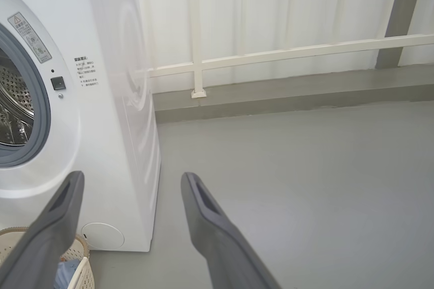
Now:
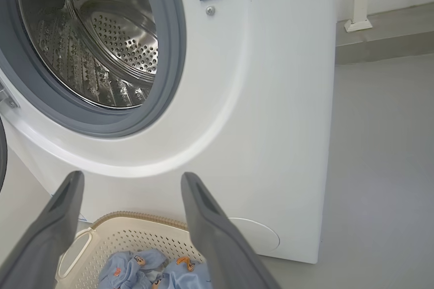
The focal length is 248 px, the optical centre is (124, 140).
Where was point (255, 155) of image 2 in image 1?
[95, 178]
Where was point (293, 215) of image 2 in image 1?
[123, 217]
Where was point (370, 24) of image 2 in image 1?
[205, 94]
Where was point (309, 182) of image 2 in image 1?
[125, 194]
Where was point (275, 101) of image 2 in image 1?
[98, 147]
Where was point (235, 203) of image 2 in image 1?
[90, 212]
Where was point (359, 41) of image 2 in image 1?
[196, 105]
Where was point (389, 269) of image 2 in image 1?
[188, 253]
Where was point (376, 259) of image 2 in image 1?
[182, 247]
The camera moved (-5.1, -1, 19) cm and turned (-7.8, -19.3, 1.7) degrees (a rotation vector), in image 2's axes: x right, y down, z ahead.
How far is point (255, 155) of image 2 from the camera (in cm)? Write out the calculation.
In image 1: (95, 178)
Lens distortion: small
With the camera's turn undone = (95, 178) rotated by (7.8, 19.3, -1.7) degrees = (180, 144)
Shift in x = 180 - 255 = -75 px
Pixels from centre = 180 - 124 = 56 px
Depth = (focal length * move right - pixels from centre * move ahead) / shift = (248 * (-5.1) - 56 * 19) / (-75) = (-1264.8 - 1064) / (-75) = -2328.8 / (-75) = 31.1 cm
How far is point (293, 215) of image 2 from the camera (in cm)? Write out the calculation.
In image 1: (123, 217)
Lens distortion: small
With the camera's turn undone = (123, 217) rotated by (7.8, 19.3, -1.7) degrees = (210, 183)
Shift in x = 210 - 293 = -83 px
Pixels from centre = 210 - 124 = 86 px
Depth = (focal length * move right - pixels from centre * move ahead) / shift = (248 * (-5.1) - 86 * 19) / (-83) = (-1264.8 - 1634) / (-83) = -2898.8 / (-83) = 34.9 cm
